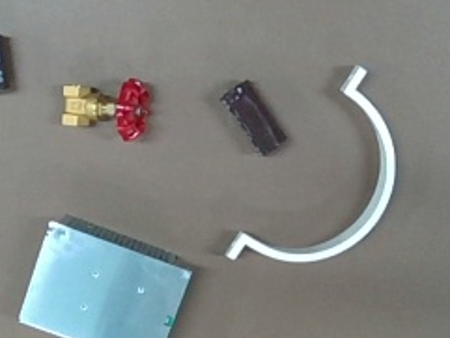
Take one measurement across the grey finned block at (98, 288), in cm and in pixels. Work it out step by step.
True size ≈ 13.0 cm
Edges: (36, 266), (177, 316)
Size in pixels = sqrt((177 - 36)^2 + (316 - 266)^2) = 150 px
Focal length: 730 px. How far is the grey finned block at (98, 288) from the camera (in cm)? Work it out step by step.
Depth = focal length * true size / size in pixels = 730 * 13.0 / 150 = 63.3 cm
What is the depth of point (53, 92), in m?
0.64
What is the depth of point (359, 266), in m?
0.66
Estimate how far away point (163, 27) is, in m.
0.62
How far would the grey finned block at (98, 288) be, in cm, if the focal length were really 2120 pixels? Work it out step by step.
Depth = focal length * true size / size in pixels = 2120 * 13.0 / 150 = 183.7 cm
